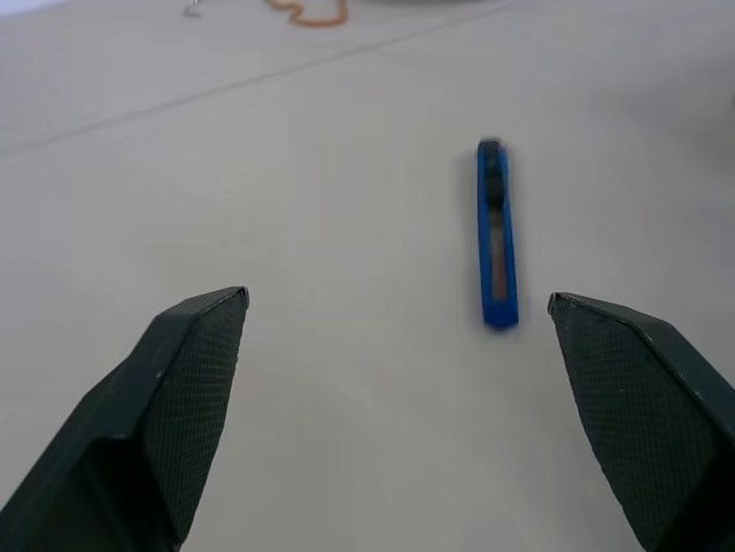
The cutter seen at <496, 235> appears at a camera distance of 20.3 centimeters.
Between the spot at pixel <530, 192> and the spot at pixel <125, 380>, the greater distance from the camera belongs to the spot at pixel <530, 192>.
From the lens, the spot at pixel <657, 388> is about 6.6 centimeters away.
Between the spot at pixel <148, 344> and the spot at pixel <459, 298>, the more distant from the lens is the spot at pixel <459, 298>.
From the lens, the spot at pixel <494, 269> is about 19.1 centimeters away.
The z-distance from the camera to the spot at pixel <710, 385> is 6.1 centimeters.
